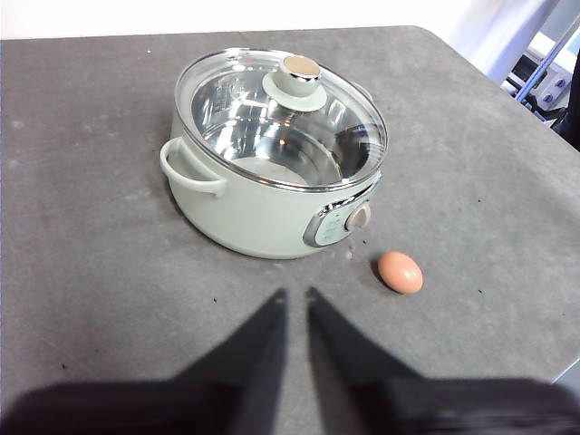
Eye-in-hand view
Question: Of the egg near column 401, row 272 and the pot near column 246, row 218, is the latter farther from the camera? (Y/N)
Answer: N

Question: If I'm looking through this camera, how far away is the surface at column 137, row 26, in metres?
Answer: Maybe 0.710 metres.

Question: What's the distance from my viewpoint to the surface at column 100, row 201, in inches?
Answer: 18.7 inches.

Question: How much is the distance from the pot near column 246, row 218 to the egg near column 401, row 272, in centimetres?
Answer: Approximately 19.9 centimetres.

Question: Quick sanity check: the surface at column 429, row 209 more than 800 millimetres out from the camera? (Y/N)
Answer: N

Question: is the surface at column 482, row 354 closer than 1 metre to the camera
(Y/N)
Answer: Y

